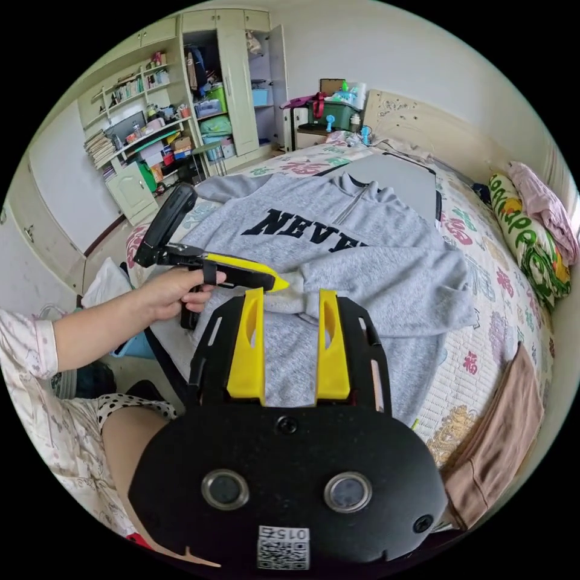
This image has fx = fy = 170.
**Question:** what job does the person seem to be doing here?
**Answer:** folding clothes

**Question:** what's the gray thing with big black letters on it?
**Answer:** a sweatshirt

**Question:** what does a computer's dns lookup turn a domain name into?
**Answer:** an ip address

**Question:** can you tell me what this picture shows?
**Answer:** a fisheye view of a bedroom where someone is using hand-held grippers with yellow jaws on a gray top laid out on a bed.

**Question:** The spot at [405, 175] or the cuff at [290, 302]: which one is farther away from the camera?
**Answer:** the spot at [405, 175]

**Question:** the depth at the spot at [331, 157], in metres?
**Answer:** 1.120 m

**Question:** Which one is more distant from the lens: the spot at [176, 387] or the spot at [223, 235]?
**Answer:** the spot at [223, 235]

